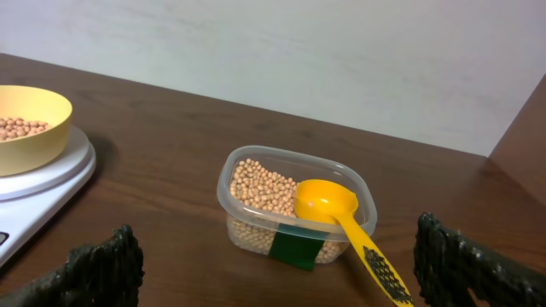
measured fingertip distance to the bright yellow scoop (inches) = 7.8
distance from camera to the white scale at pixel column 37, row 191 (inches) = 10.4
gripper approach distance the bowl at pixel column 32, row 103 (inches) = 9.0
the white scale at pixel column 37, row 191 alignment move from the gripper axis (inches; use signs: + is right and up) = -8.9, -2.9
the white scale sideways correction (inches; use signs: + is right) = -8.9
